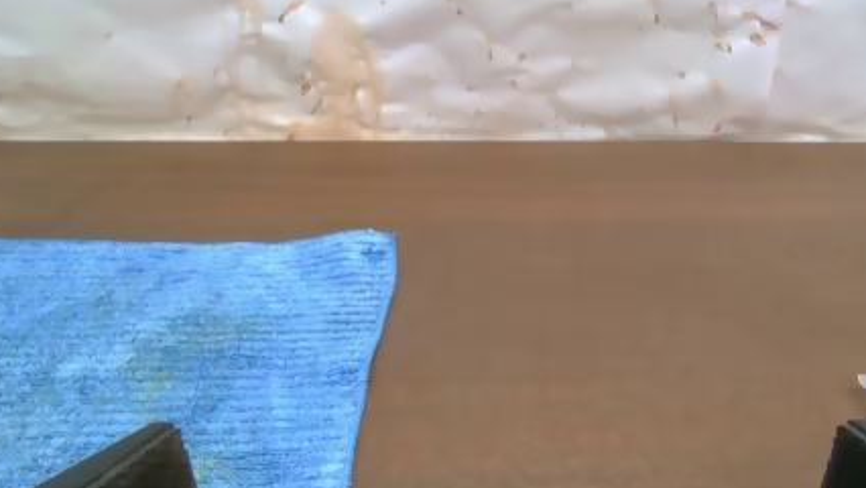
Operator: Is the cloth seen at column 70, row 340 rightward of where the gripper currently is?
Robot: No
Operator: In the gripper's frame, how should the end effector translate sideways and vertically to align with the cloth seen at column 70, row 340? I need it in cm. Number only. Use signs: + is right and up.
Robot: [-25, -15]
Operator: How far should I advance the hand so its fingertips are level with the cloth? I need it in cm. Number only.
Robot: 21
